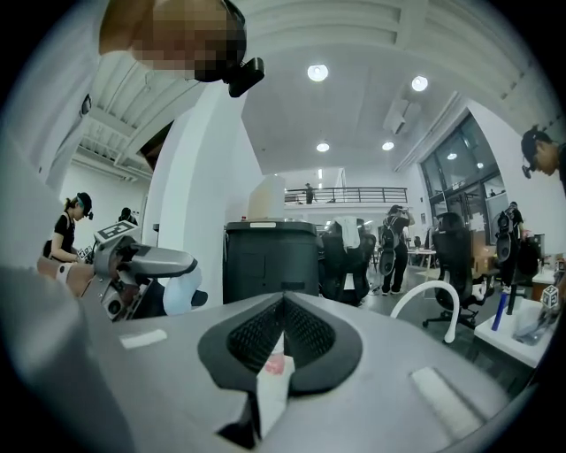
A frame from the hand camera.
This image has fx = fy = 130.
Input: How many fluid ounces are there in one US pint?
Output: There are 16 US fluid ounces in one US liquid pint.
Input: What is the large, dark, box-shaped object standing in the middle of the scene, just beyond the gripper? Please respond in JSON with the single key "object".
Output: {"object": "storage bin"}
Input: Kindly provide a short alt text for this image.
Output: Fisheye gripper view of a white, high-ceilinged workspace with people and equipment.
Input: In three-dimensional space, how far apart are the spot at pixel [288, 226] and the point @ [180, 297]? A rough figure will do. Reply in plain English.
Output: Between the spot at pixel [288, 226] and the point @ [180, 297], the distance is 525 millimetres.
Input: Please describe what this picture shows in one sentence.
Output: The picture is a fisheye view from a gripper with dark, perforated jaws, looking out over a bright, high-ceilinged workspace where several people, some wearing head-mounted devices, are present among office chairs, tables and equipment.
